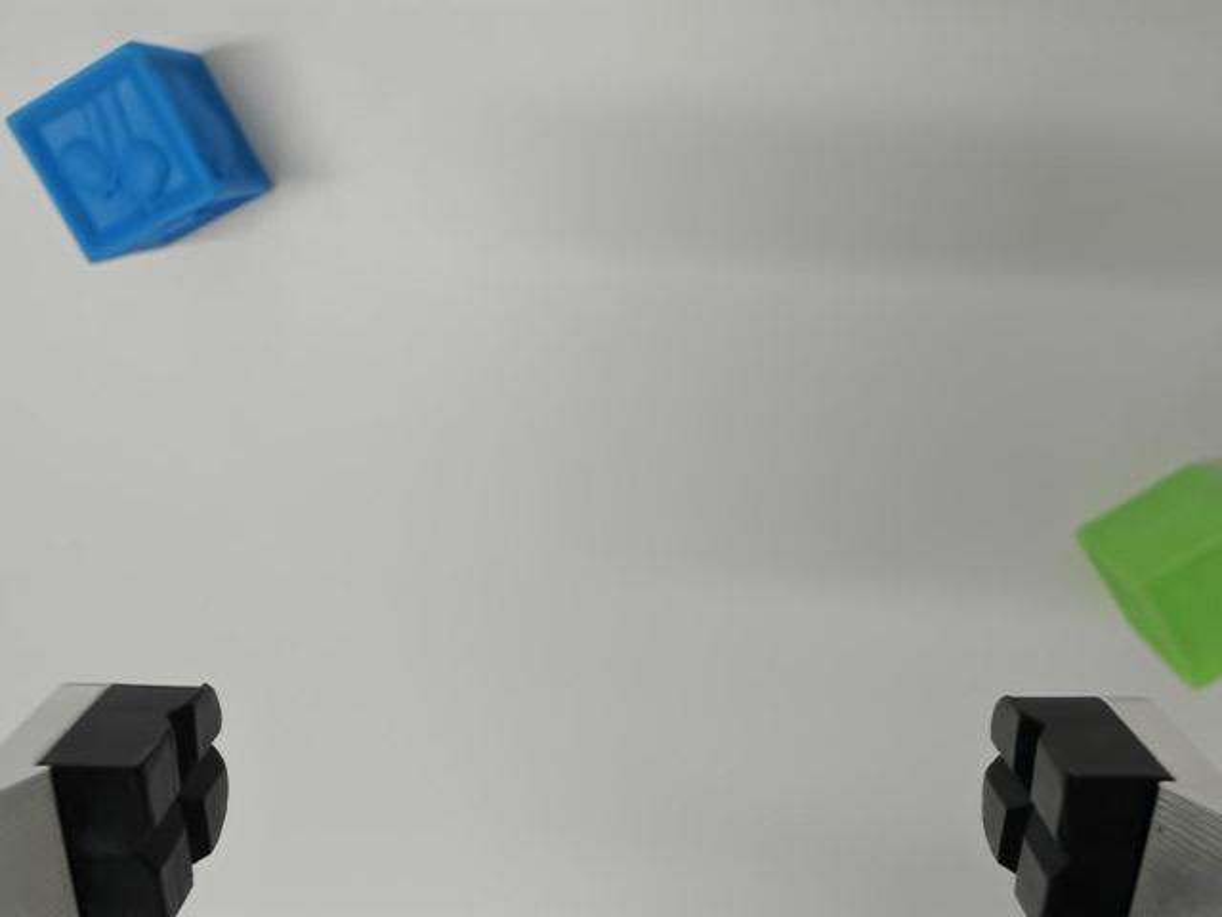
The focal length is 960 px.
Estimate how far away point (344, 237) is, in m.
0.378
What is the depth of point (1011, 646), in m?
0.418
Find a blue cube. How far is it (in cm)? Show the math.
Position in the image: (140, 149)
Opposite edges: (54, 199), (226, 101)
Size in pixels = √((226 - 54)² + (199 - 101)²) = 198 px
Real size ≈ 7.0 cm
Depth = focal length · real size / size in pixels = 960 · 7.0 / 198 = 33.9 cm
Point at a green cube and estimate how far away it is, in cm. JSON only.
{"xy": [1165, 564], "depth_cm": 34.8}
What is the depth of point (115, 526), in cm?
41.7
